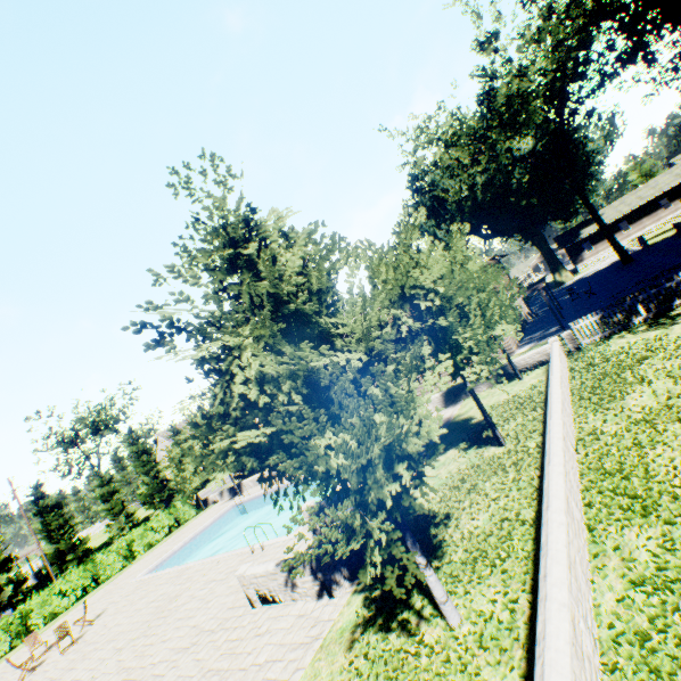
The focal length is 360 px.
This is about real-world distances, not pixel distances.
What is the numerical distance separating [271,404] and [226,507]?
26.5 metres

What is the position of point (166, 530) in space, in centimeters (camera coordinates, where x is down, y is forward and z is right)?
(1563, 3044, -1433)

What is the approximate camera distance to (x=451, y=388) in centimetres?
2006

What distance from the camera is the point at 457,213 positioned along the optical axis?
43.3 m

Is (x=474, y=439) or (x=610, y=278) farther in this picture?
(x=610, y=278)

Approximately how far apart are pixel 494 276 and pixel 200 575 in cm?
1852

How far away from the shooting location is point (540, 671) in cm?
374

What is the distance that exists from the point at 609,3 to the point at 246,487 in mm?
37942

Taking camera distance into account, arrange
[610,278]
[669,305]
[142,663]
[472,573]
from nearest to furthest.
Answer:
[472,573]
[142,663]
[669,305]
[610,278]

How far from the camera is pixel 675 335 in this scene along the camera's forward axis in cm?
1223

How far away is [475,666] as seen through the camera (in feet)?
16.8

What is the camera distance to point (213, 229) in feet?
17.2

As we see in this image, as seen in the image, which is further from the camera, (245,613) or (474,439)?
(474,439)

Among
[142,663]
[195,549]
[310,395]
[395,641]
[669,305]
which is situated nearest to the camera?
[310,395]

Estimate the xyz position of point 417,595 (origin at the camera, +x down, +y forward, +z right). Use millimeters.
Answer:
(4926, 7075, 1492)

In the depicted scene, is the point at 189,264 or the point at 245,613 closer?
the point at 189,264

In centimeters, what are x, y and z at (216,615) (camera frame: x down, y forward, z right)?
(837, 1122, -376)

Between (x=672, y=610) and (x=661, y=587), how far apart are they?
0.35 metres

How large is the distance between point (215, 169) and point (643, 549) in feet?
28.0

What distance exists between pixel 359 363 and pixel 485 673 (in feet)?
14.8

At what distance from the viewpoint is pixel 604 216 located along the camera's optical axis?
178 ft

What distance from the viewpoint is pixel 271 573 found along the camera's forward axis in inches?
383

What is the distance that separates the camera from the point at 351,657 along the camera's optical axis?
21.5 feet
